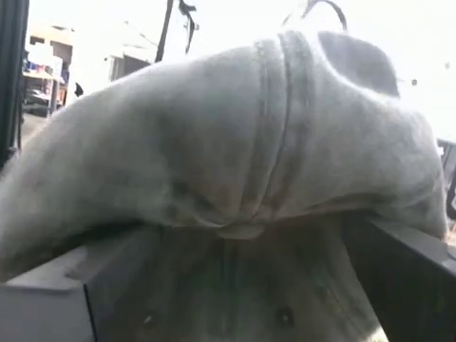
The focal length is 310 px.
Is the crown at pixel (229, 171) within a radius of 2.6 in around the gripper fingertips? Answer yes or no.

Yes

